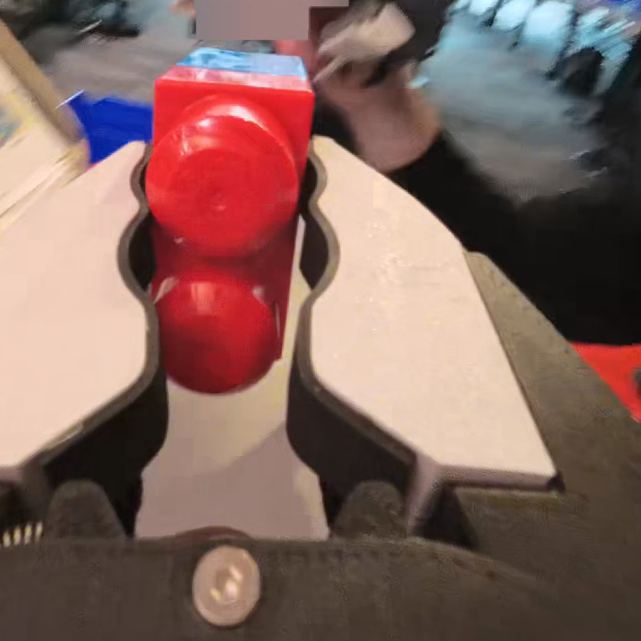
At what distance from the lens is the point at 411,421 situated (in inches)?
2.90

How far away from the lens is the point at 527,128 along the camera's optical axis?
3.86 metres

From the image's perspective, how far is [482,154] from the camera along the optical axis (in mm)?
3310

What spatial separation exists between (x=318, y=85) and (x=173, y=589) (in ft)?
1.30

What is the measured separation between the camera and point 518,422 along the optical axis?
0.248 feet

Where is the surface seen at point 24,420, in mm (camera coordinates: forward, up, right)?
(66, -11, -35)

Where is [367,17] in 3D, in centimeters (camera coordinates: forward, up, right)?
(34.9, 20.4, 3.3)

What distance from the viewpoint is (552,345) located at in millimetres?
85

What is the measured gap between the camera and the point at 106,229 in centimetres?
9.2

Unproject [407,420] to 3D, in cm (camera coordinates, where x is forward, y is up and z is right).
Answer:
(7.4, -1.0, 1.0)

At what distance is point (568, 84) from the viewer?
4.78 m

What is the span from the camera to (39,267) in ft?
0.27

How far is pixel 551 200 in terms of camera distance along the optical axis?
1.780 feet
